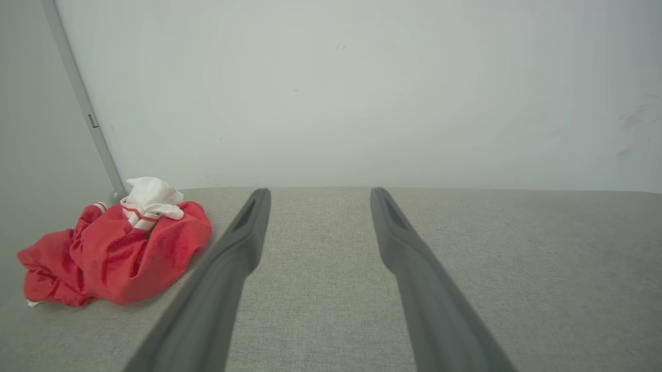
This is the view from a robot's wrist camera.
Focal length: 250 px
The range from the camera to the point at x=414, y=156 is 65.5cm.
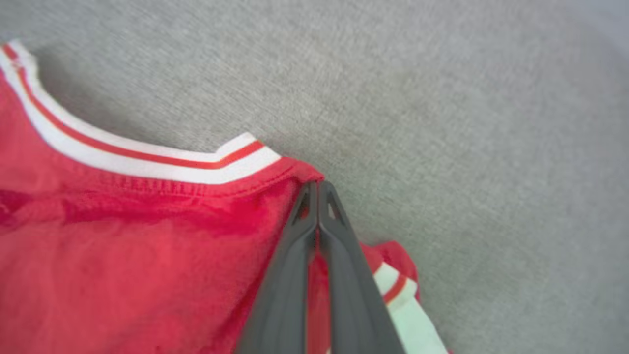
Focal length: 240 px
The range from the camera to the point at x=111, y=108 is 11.0cm.
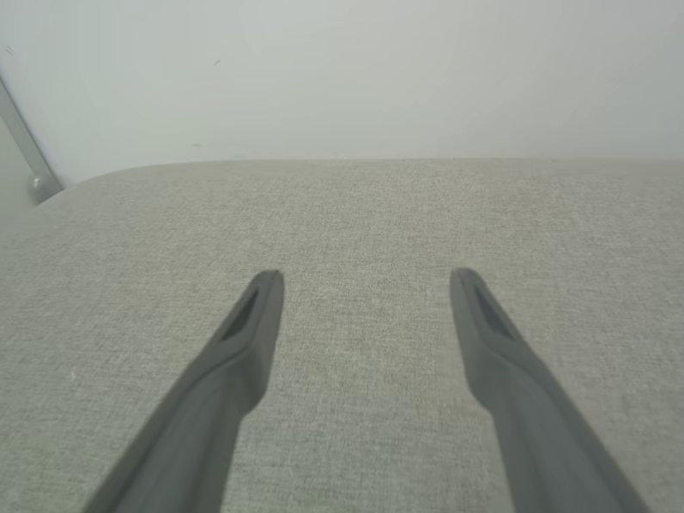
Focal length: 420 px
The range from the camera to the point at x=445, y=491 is 14.2cm.
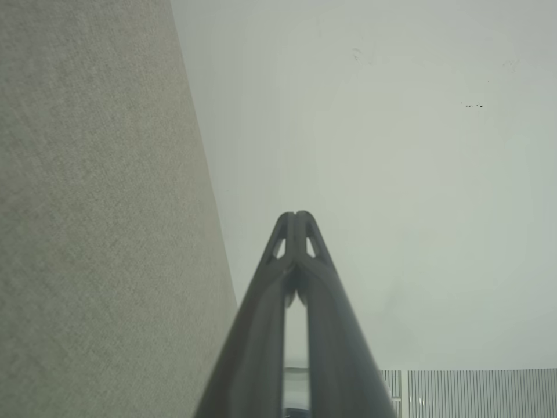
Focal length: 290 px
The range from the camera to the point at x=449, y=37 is 45.3cm.
